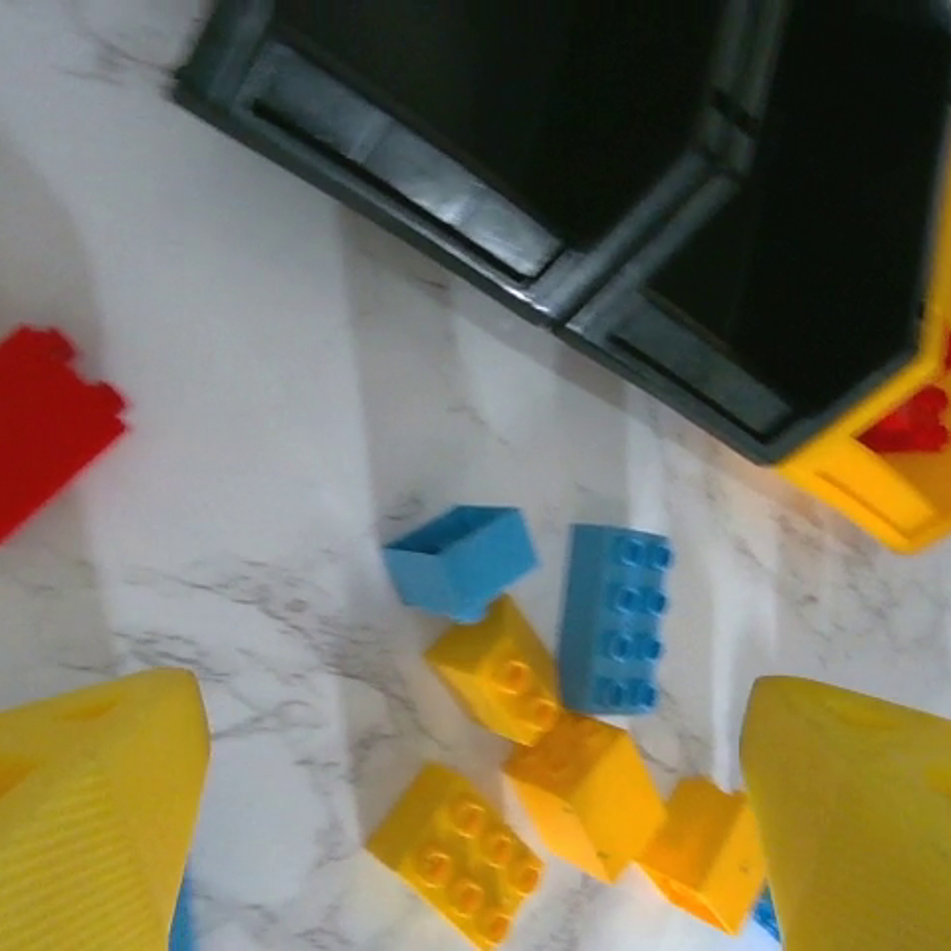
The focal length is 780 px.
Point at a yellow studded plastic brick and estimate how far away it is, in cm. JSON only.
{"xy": [440, 841], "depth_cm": 22.0}
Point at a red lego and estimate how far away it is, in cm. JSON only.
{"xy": [14, 426], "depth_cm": 16.4}
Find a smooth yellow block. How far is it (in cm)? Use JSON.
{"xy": [704, 860], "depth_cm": 27.6}
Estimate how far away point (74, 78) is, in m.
0.18
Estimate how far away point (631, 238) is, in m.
0.21
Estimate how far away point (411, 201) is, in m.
0.20
